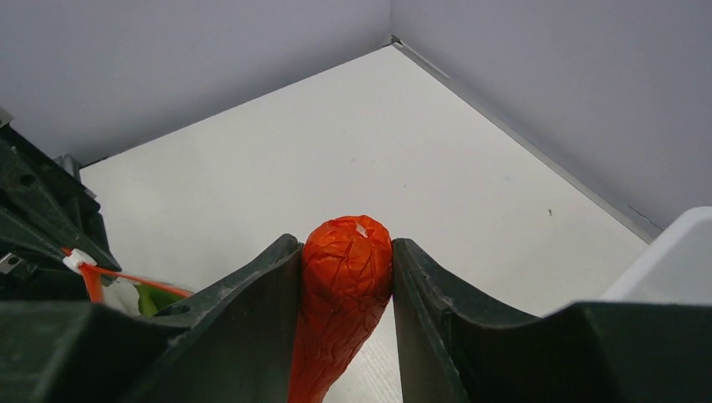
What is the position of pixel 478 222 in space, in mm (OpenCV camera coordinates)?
(184, 31, 549)

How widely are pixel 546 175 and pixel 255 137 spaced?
20.36 inches

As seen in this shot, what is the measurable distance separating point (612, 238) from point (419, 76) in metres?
0.469

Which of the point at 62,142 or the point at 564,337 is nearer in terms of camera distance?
the point at 564,337

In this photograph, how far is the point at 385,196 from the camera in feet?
1.927

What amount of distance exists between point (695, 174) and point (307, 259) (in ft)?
1.895

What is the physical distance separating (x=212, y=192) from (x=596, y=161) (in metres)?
0.630

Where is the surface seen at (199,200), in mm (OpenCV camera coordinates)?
(-261, -2, 602)

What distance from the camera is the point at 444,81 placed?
30.05 inches

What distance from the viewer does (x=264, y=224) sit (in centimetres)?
56.6

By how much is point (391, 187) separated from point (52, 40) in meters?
0.582

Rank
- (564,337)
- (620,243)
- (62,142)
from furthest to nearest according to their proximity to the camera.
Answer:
1. (62,142)
2. (620,243)
3. (564,337)

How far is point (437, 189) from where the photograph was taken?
23.28 inches

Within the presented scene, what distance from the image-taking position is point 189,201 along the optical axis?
603 mm

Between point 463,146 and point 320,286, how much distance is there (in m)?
0.579

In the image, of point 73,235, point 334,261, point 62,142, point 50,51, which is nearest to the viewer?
point 334,261

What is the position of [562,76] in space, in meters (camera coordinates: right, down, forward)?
(0.323, -0.196, 0.566)

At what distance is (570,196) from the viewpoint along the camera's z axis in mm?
570

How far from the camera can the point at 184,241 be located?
0.555m

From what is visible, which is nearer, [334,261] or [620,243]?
[334,261]

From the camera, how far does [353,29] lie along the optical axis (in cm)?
82.4

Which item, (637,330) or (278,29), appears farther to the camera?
(278,29)

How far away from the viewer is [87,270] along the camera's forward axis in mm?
222
